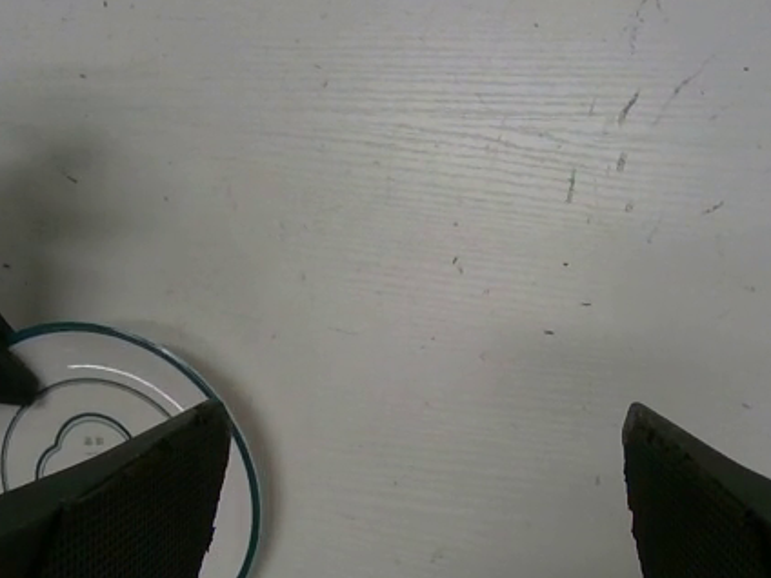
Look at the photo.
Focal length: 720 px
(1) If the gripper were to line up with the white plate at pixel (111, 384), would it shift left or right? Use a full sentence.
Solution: For alignment with the white plate at pixel (111, 384), the direction of travel is left.
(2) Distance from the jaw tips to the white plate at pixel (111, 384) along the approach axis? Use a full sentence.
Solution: Along where the gripper points, the separation between its tips and the white plate at pixel (111, 384) is 5.6 inches.
